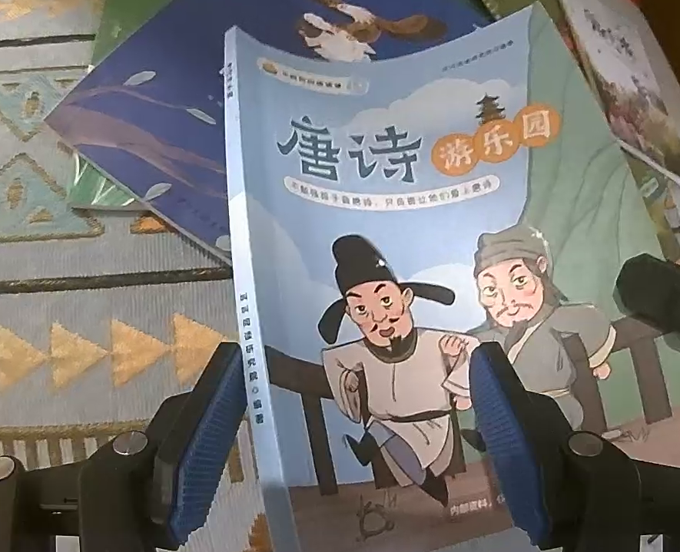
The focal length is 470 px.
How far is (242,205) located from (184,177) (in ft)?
0.18

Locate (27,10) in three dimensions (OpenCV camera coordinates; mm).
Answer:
(-174, -138, 185)

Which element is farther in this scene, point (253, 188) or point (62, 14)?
point (62, 14)

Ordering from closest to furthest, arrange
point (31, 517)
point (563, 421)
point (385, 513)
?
point (31, 517), point (563, 421), point (385, 513)

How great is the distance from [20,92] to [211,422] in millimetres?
192

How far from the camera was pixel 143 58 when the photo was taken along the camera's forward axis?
19.1cm

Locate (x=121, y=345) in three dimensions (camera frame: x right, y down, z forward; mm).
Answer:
(-87, 29, 175)

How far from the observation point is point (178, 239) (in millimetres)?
193

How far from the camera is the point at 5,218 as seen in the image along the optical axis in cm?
16.5

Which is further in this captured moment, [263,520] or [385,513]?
[263,520]

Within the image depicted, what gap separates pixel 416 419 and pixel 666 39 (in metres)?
0.61

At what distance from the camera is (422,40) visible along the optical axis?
25.1cm

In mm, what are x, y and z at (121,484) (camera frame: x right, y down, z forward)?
(-37, 36, 69)

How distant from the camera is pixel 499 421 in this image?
94mm

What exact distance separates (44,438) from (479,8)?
1.185ft

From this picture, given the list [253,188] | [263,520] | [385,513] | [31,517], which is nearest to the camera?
[31,517]

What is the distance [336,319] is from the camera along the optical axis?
0.508 feet

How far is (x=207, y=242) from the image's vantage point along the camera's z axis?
18.7cm

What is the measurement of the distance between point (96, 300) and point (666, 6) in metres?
0.70

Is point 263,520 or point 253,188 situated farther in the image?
point 263,520

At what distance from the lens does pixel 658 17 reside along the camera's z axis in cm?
45.6

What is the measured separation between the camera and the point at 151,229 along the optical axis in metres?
0.19

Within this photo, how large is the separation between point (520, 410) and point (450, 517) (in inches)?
2.95
